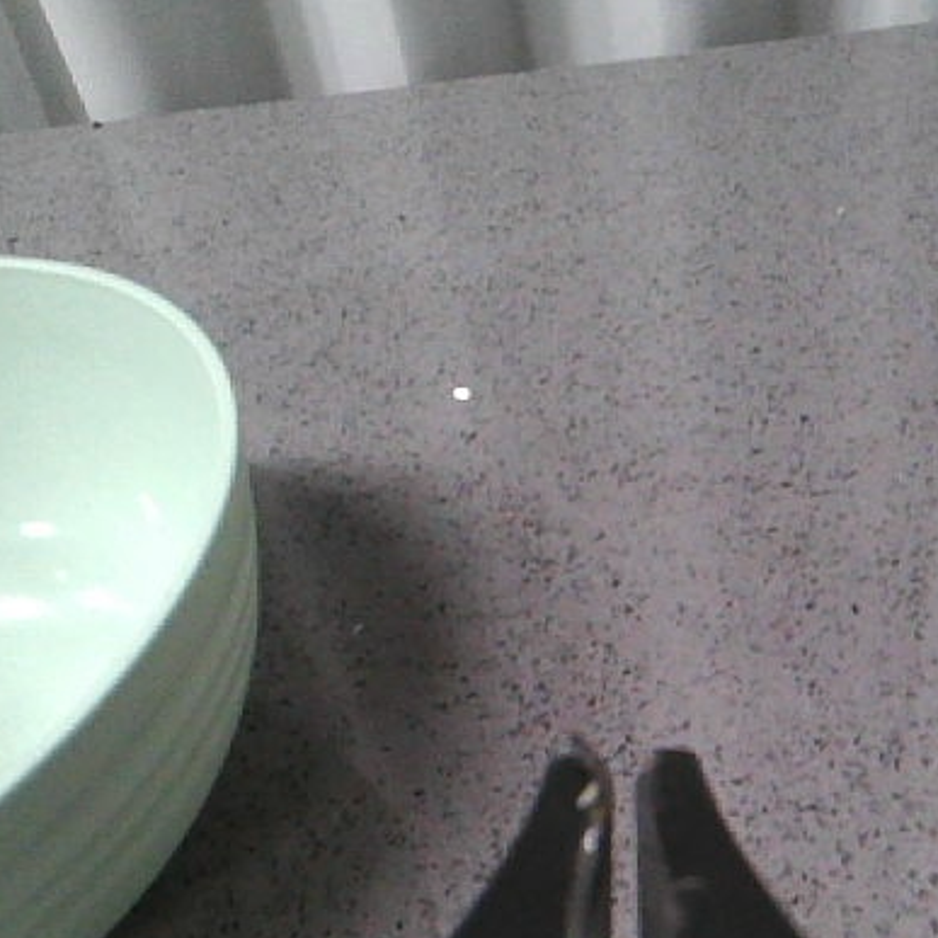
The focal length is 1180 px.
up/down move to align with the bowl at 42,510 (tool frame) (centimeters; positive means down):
3.8
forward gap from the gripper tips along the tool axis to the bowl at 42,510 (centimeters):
19.7
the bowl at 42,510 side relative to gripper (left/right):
left
